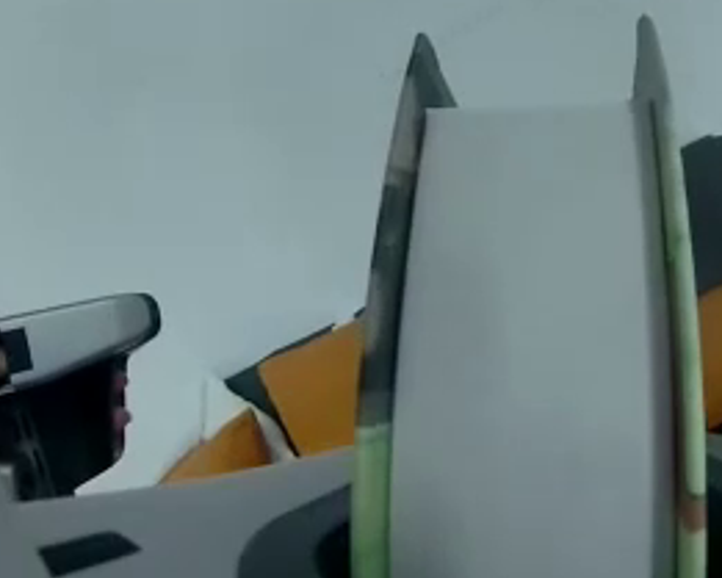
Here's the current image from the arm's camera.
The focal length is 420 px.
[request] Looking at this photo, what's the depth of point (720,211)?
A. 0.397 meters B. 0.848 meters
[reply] A. 0.397 meters
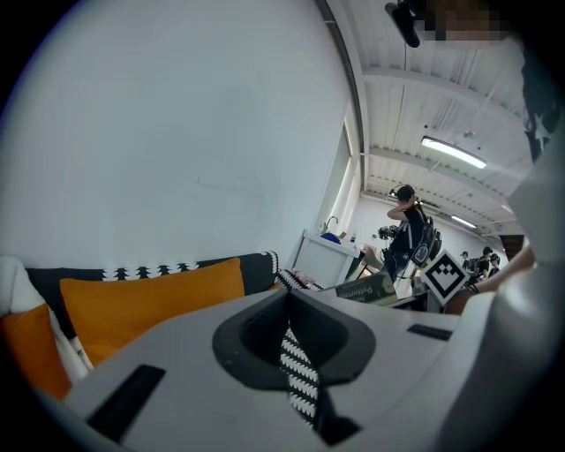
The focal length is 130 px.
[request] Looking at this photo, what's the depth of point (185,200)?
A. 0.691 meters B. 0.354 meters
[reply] B. 0.354 meters
